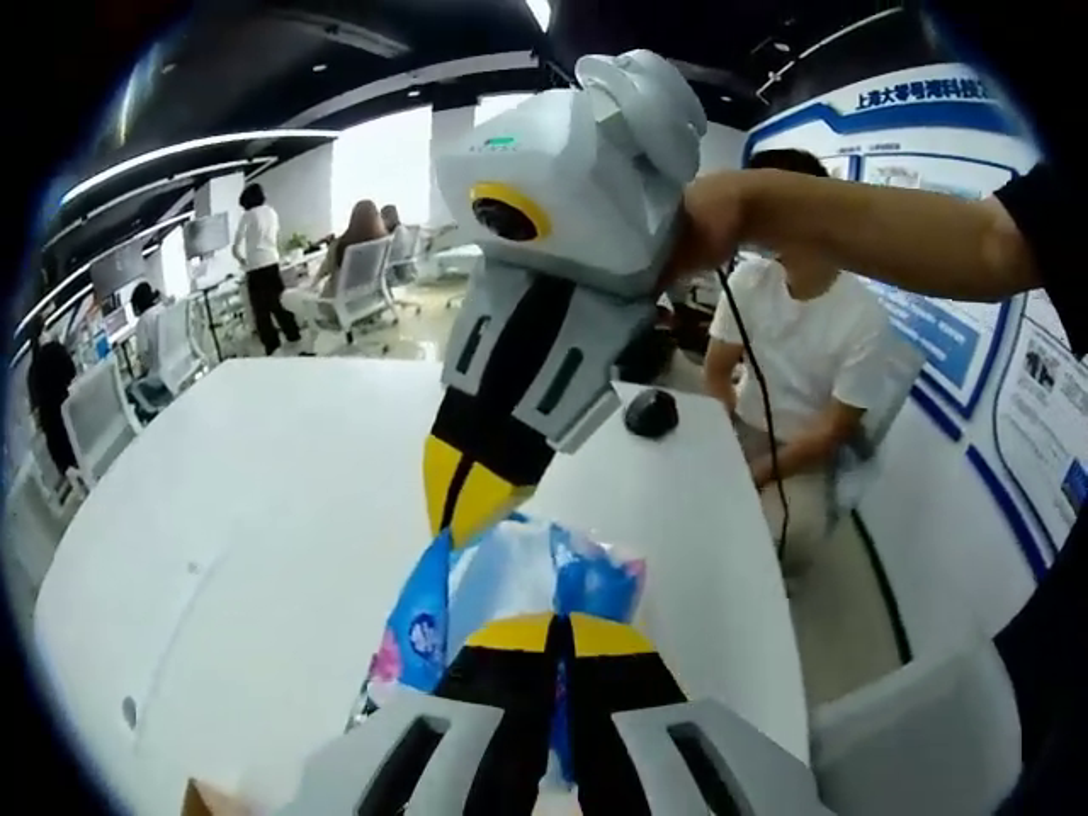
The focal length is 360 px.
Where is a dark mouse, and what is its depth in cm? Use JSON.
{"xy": [648, 410], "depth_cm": 45.5}
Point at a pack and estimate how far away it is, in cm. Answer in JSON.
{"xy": [512, 585], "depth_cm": 14.2}
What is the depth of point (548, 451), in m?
0.137
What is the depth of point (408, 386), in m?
0.522
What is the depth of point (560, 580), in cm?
14.2
